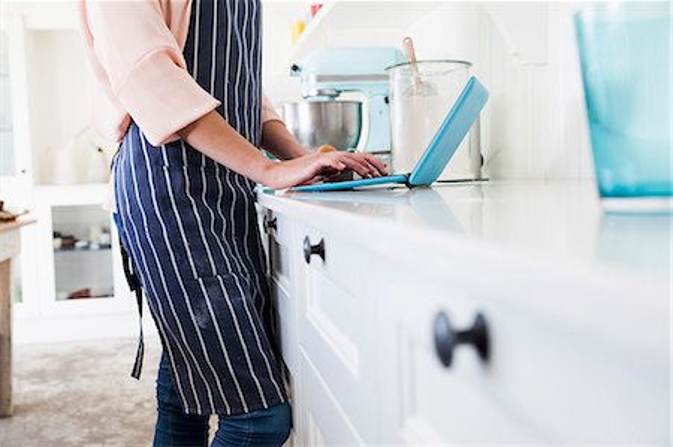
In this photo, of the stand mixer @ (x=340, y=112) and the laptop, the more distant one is the stand mixer.
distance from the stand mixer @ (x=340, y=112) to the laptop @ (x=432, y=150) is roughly 0.7 metres
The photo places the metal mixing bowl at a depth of 2.5 metres.
